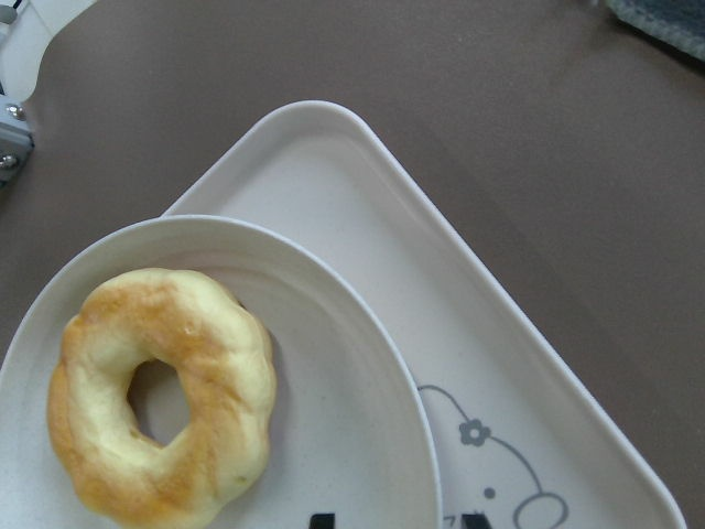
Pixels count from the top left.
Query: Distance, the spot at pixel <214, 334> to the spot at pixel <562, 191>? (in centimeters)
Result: 12.8 centimeters.
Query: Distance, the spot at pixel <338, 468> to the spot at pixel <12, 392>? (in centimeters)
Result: 15.4 centimeters.
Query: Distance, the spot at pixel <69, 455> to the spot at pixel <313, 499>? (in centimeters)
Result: 9.3 centimeters.
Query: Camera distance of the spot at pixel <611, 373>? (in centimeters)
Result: 16.2 centimeters.
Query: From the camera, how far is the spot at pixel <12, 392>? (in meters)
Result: 0.223 meters.
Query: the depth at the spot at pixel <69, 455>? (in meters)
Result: 0.189 meters.
